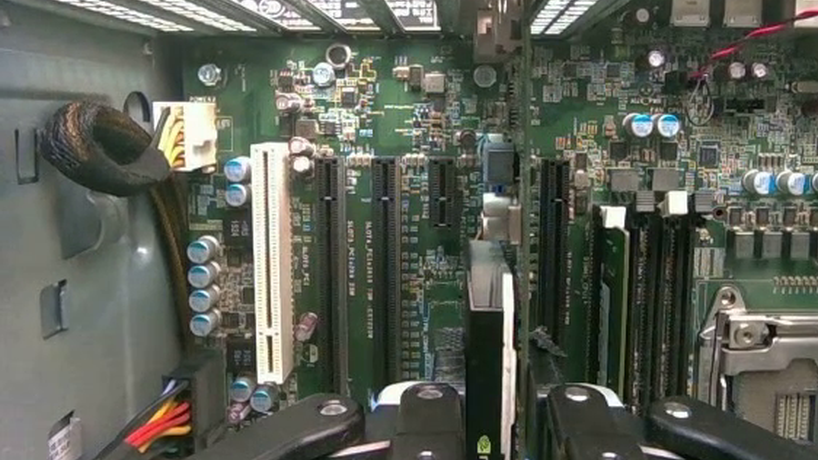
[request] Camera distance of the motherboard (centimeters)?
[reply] approximately 21.0 cm
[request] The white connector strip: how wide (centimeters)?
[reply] approximately 1.3 cm
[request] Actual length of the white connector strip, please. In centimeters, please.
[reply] approximately 8.6 cm
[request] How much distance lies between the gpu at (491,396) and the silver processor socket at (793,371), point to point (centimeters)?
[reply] approximately 15.6 cm
